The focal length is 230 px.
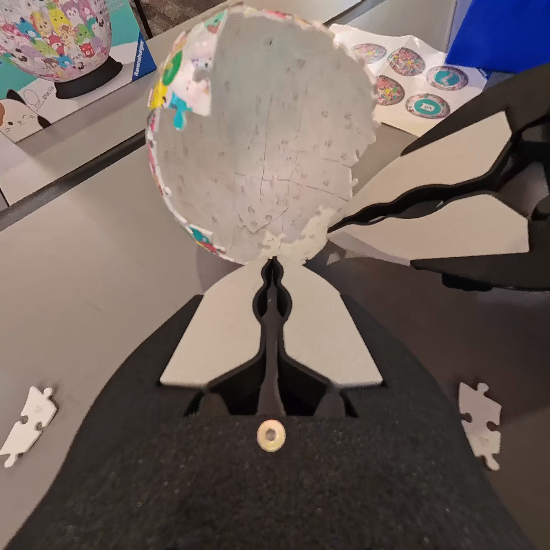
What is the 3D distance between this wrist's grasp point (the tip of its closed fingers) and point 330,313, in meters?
0.07

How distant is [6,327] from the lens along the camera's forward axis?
18.5 centimetres

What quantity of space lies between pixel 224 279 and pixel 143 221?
0.16 m

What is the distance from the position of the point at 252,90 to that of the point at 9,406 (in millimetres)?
261

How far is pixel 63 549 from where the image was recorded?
36 mm

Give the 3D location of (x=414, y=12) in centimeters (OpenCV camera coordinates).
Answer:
(19.2, -36.1, 31.7)

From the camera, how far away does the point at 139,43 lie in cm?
27.4

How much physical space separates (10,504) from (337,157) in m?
0.29

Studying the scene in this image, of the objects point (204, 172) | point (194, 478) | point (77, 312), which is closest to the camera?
point (194, 478)

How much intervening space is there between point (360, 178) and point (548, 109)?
0.445 feet

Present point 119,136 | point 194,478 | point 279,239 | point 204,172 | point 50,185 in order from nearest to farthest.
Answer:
point 194,478
point 204,172
point 279,239
point 50,185
point 119,136

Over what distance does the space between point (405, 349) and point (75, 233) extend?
27.4 cm

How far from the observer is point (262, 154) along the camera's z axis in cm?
14.3

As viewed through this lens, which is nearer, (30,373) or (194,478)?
(194,478)

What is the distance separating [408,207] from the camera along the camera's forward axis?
131 mm

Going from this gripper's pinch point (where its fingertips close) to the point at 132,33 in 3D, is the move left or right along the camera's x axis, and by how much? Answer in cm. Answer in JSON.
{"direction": "left", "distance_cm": 16.2}

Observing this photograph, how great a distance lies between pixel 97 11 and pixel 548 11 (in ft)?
1.43

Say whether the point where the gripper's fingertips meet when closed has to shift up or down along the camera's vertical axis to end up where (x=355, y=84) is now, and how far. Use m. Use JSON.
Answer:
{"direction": "up", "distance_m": 0.084}

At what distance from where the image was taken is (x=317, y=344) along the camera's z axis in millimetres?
74

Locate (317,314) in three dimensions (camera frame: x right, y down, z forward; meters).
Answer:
(0.016, 0.015, 0.085)

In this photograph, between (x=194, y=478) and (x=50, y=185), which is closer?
(x=194, y=478)

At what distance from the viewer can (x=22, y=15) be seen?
0.690 ft

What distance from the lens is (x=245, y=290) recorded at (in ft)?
0.32

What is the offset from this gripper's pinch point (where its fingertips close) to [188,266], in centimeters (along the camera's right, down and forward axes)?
(-7.3, 0.2, 5.4)

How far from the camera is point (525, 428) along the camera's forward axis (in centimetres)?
14.4

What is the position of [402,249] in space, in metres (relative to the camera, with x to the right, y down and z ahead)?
(0.064, -0.013, 0.117)

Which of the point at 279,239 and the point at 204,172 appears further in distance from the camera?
the point at 279,239
